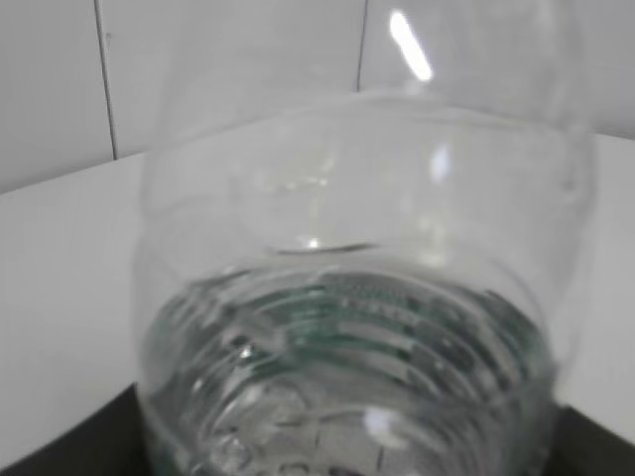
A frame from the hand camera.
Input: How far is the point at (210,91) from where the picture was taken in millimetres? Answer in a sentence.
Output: The photo places the point at (210,91) at a depth of 453 millimetres.
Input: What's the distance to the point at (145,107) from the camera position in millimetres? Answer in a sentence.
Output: From the look of it, the point at (145,107) is 412 millimetres from the camera.
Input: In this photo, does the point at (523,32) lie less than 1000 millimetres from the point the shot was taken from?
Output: yes
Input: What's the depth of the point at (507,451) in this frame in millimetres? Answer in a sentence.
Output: From where the picture was taken, the point at (507,451) is about 84 millimetres away.
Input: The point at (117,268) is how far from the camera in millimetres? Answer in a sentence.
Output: The photo places the point at (117,268) at a depth of 255 millimetres.
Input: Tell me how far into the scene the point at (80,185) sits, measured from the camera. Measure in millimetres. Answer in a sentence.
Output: Along the camera's viewing axis, the point at (80,185) is 343 millimetres out.
